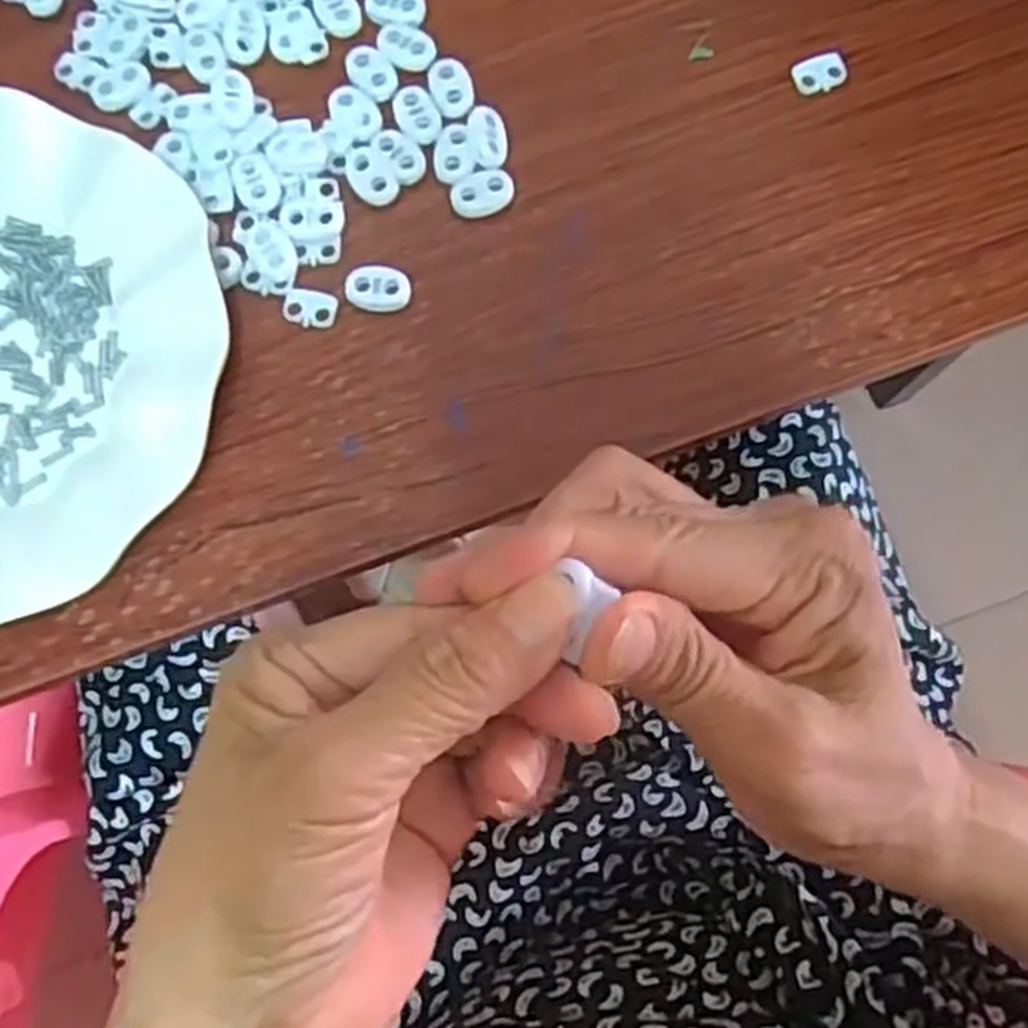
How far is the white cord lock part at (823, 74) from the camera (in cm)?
37.0
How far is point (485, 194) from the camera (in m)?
0.361
